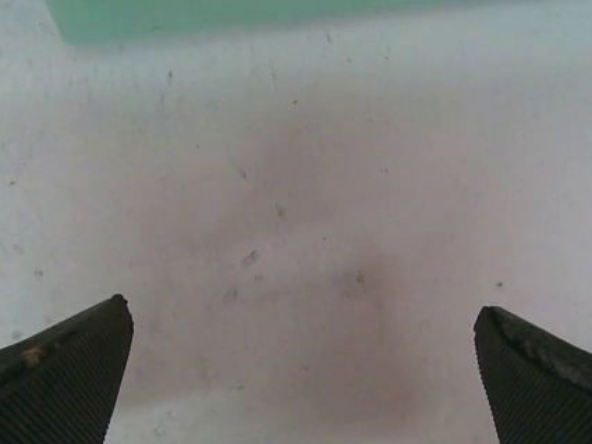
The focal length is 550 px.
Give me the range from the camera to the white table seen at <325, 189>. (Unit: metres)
0.219
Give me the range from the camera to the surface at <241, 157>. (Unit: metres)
0.220
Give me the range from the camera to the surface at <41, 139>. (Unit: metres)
0.213
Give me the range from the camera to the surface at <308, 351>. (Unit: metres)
0.196
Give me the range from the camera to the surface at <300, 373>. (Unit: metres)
0.193
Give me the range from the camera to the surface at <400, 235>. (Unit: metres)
0.216
